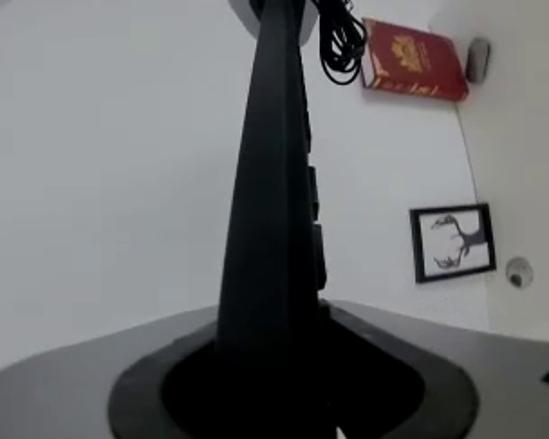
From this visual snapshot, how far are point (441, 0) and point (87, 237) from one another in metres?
1.039

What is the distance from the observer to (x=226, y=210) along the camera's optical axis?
426 mm

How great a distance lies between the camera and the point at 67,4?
39.1cm

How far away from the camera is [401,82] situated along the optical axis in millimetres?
453

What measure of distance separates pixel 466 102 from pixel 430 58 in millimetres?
134

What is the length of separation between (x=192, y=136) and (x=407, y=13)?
0.618 m

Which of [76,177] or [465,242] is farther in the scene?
[465,242]

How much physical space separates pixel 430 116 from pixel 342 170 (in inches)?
10.00

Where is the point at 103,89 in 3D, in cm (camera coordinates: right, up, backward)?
(-30.8, 21.9, -40.1)

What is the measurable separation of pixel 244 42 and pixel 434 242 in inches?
20.71

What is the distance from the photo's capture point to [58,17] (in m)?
0.387

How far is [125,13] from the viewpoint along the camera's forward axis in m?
0.413

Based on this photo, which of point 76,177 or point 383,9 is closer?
point 76,177

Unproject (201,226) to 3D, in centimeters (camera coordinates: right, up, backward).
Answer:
(-11.3, -1.3, -41.8)

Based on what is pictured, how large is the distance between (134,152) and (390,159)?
0.455 metres

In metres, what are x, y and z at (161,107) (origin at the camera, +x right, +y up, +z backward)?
(-0.195, 0.185, -0.417)

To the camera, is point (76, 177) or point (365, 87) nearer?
point (76, 177)

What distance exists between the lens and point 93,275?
38.7 centimetres

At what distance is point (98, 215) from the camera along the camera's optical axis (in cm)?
39.3

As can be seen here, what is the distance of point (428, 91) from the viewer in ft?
1.555

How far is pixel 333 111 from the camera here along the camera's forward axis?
1.526ft
